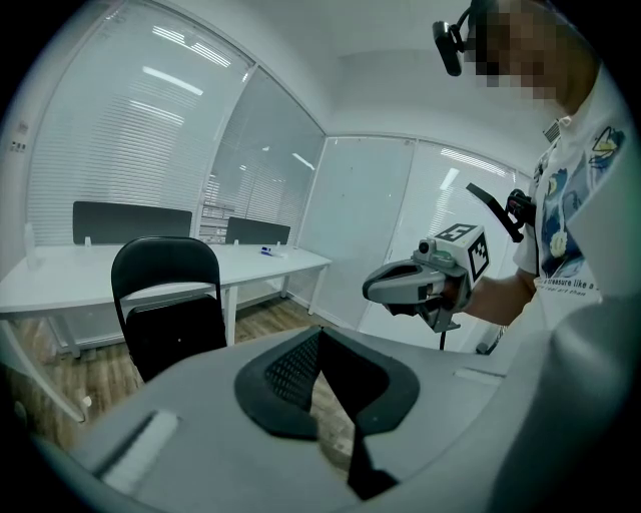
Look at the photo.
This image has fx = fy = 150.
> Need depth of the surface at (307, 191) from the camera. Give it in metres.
about 1.86 m
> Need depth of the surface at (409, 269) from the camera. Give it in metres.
about 0.20 m
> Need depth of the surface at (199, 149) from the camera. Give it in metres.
about 0.76 m
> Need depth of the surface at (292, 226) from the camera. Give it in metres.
about 1.85 m
